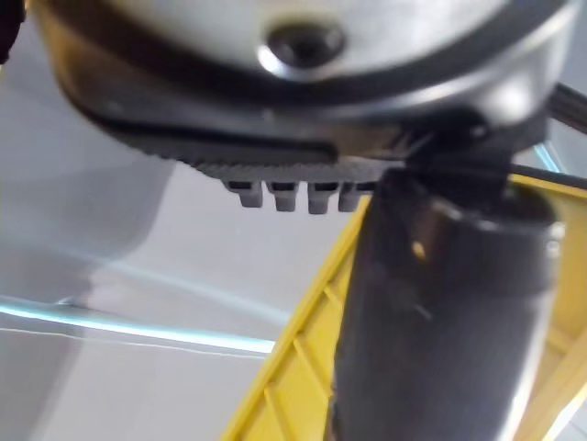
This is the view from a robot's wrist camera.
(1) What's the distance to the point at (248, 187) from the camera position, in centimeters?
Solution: About 10.4cm.
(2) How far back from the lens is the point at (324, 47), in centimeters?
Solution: The depth is 4.2cm.
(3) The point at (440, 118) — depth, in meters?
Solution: Approximately 0.044m.
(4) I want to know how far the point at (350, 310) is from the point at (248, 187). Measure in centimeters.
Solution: About 6.4cm.
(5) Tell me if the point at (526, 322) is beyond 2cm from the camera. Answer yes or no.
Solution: yes
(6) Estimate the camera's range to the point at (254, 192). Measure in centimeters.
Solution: Close to 11.4cm.
